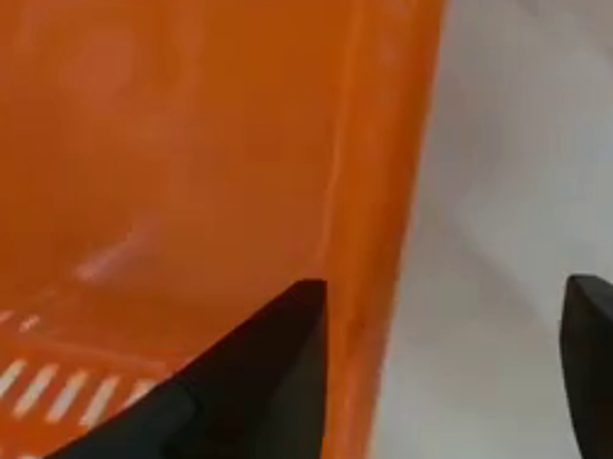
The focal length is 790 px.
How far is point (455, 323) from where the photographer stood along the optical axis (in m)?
0.189

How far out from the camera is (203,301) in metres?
0.189

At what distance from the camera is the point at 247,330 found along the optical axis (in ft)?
0.288

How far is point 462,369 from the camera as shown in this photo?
7.58 inches

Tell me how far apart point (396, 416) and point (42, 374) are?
86 mm

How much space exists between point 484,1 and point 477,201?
0.045 m

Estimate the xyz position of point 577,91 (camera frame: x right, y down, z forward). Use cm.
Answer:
(5.9, -3.0, 16.5)

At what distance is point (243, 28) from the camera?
0.547 feet

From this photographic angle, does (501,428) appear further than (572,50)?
Yes

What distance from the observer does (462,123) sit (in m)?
0.171

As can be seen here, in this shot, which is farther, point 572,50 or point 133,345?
point 133,345

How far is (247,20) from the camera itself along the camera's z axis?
166 millimetres

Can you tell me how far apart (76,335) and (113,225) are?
31 mm

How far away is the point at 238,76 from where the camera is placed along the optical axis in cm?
17.0

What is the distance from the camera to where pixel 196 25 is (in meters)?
0.168

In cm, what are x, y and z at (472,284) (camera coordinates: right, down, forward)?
(3.9, 1.3, 18.4)

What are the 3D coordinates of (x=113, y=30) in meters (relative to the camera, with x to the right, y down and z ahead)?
(-0.041, -0.043, 0.171)

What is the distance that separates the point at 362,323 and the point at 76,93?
9.3cm

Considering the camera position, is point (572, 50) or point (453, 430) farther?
point (453, 430)

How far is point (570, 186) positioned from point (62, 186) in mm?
115
